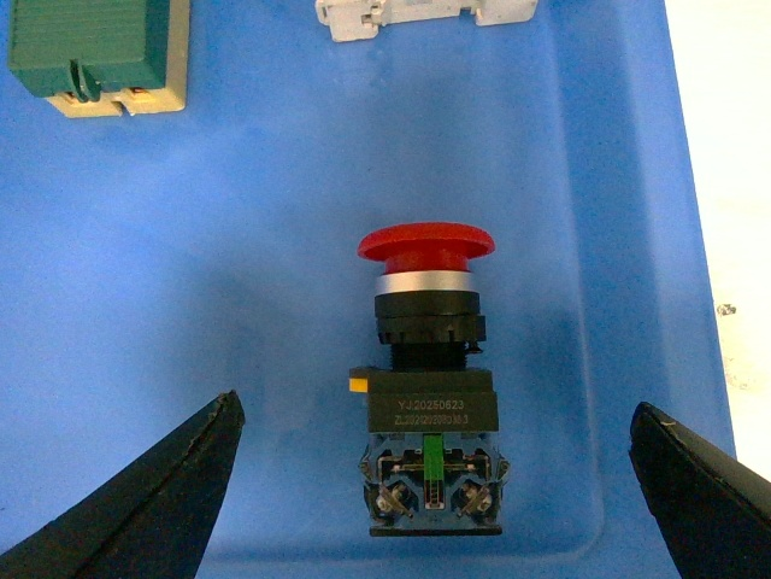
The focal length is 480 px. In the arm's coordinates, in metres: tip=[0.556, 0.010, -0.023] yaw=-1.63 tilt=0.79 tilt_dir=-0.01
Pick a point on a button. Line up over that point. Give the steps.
Button: pixel (424, 399)
Going straight down, the gripper lands at: (423, 402)
Gap right in the image ≈ 0.000 m
Gap up in the image ≈ 0.000 m
Image right, in the arm's axes = (cos(yaw), sin(yaw)) = (cos(-1.63), sin(-1.63)) = (-0.059, -0.998)
Image up, in the arm's axes = (-sin(yaw), cos(yaw)) = (0.998, -0.059)
Move = gap right · image right + gap up · image up = 0.000 · (-0.059, -0.998) + 0.000 · (0.998, -0.059) = (0.000, 0.000) m
Target = tip + move = (0.556, 0.010) + (0.000, 0.000) = (0.556, 0.010) m
Distance to move = √(0.000² + 0.000²) = 0.000 m
Already lined up (within 0.02 m)? 0.000 < 0.02, so yes
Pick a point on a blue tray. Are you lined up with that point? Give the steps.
Blue tray: pixel (242, 303)
Going straight down, the gripper lands at: (423, 402)
Gap right in the image ≈ -0.057 m
Gap up in the image ≈ 0.032 m
Image right, in the arm's axes = (cos(yaw), sin(yaw)) = (cos(-1.63), sin(-1.63)) = (-0.059, -0.998)
Image up, in the arm's axes = (-sin(yaw), cos(yaw)) = (0.998, -0.059)
Move = gap right · image right + gap up · image up = -0.057 · (-0.059, -0.998) + 0.032 · (0.998, -0.059) = (0.035, 0.055) m
Target = tip + move = (0.556, 0.010) + (0.035, 0.055) = (0.591, 0.065) m
Distance to move = √(0.035² + 0.055²) = 0.065 m
Lined up (within 0.02 m)? 0.065 ≥ 0.02, so no
